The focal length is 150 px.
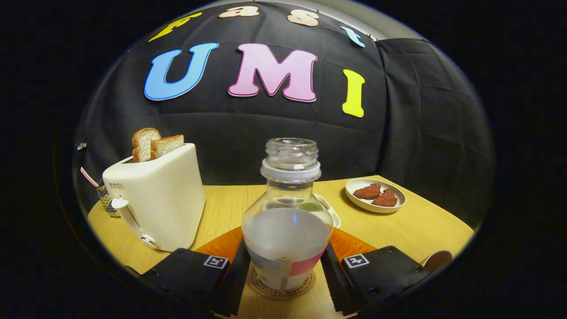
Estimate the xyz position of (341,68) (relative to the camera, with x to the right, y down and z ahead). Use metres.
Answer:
(0.279, -0.567, 0.545)

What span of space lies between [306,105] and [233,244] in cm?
57.2

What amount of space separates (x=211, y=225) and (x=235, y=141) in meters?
0.333

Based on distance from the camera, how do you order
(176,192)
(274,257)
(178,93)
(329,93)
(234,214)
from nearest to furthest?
1. (274,257)
2. (176,192)
3. (234,214)
4. (178,93)
5. (329,93)

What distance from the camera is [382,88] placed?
2.320 feet

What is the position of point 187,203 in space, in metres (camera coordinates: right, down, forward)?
(-0.159, 0.070, 0.184)

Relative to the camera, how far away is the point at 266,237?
78 mm

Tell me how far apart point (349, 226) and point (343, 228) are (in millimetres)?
19

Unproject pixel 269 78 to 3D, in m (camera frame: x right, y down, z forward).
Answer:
(-0.067, -0.367, 0.443)

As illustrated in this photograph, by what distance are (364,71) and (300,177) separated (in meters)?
0.963

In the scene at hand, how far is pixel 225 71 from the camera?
37.5cm

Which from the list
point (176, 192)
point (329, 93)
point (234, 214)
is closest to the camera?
point (176, 192)

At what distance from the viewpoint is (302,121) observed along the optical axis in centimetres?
54.6

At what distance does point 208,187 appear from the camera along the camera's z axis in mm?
390

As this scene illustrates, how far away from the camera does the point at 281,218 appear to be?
0.268 feet

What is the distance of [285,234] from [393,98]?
3.774 ft

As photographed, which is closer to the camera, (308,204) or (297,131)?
(308,204)

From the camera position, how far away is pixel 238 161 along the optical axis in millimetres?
495

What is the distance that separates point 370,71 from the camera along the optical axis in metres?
0.628

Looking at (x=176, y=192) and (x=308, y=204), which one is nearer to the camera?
(x=308, y=204)

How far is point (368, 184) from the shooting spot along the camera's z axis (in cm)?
46.0

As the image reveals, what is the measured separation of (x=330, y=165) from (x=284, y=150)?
0.622 meters

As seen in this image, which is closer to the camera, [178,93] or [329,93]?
[178,93]
